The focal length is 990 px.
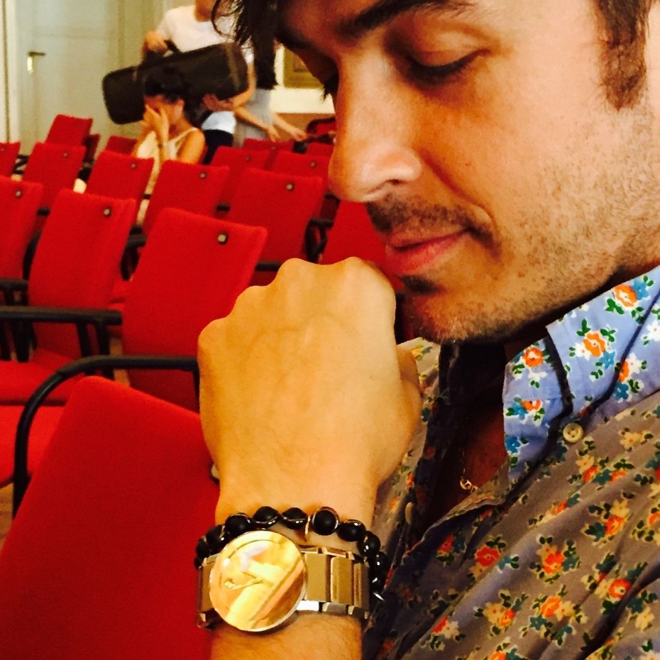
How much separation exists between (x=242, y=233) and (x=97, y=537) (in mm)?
1354

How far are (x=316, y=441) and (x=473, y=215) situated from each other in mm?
234

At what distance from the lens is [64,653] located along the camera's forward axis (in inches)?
44.1

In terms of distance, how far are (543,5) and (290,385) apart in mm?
380

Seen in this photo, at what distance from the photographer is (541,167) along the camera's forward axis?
80cm

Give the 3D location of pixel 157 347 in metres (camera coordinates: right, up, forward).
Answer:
(-0.42, -0.04, 2.42)

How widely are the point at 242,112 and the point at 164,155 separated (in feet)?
5.30

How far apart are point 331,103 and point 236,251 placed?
1.42 meters

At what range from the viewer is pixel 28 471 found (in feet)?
6.42

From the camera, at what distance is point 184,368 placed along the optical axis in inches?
83.4

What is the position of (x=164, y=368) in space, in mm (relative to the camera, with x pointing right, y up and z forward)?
(-357, -83, 2120)

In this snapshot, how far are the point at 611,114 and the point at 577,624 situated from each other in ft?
1.30

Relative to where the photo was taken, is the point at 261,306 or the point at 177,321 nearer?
the point at 261,306

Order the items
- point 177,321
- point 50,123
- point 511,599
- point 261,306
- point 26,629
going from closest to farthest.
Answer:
point 511,599 < point 261,306 < point 26,629 < point 177,321 < point 50,123

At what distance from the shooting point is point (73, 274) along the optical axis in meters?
2.76

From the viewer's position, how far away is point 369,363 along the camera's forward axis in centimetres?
89

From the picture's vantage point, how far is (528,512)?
2.56 feet

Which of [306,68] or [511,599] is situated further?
[306,68]

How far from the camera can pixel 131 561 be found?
3.59ft

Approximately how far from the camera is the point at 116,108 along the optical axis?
18.6ft

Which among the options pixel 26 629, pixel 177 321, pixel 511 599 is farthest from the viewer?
pixel 177 321

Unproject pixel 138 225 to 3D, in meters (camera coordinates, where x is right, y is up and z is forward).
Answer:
(-0.81, 0.44, 4.16)

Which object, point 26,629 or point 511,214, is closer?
point 511,214
